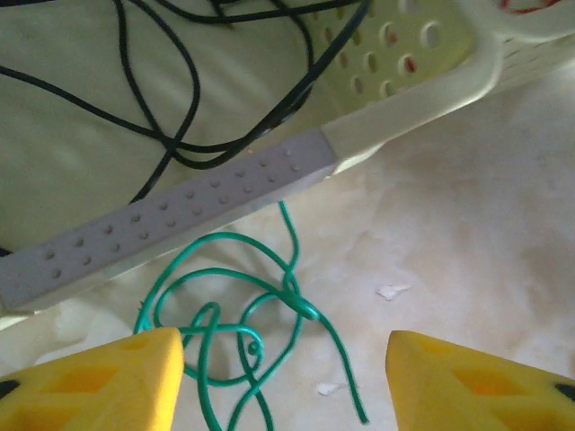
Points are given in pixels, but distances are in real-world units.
How far from the spot at (x=335, y=82) is the spot at (x=377, y=346)?
Around 5.1 inches.

Is the spot at (x=462, y=229) less than 20 inches out from the lens? (Y/N)
Y.

From the camera, how far is the spot at (x=544, y=301)?
Around 6.9 inches.

Is the spot at (x=335, y=82) less than 10 inches away from where the picture was taken? (Y/N)
Y.

